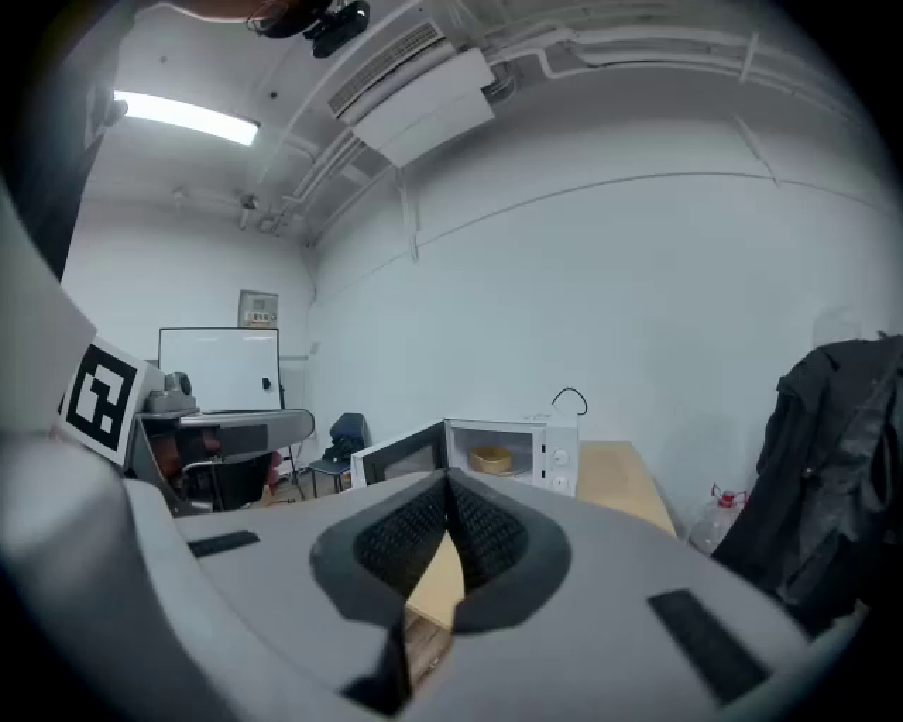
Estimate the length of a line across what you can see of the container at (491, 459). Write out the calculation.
Actual span ≈ 13.9 cm
Opposite edges: (471, 460), (511, 460)
Span in the image = 511 − 471 = 40 px
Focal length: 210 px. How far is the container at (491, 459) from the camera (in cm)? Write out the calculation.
Depth = focal length × actual span / span in the image = 210 × 13.9 / 40 = 73.0 cm
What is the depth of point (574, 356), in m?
0.950
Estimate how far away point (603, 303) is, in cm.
87.6
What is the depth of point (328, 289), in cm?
204.2
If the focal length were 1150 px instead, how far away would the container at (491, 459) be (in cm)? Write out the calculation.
Depth = focal length × actual span / span in the image = 1150 × 13.9 / 40 = 399.6 cm
